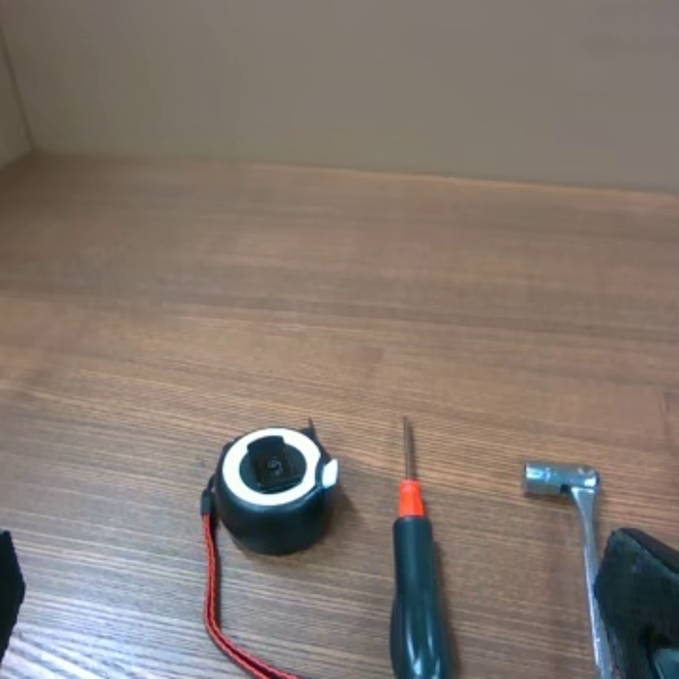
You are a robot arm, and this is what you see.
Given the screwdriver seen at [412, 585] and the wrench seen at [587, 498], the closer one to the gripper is the screwdriver.
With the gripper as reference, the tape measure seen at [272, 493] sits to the left.
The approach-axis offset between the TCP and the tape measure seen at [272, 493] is 5.4 inches.
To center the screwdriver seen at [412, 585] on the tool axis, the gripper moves 1.5 inches right and 4.8 inches down.
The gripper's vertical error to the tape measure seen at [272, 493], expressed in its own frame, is 4.0 inches down.
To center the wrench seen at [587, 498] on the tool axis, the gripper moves 5.0 inches right and 4.7 inches down.
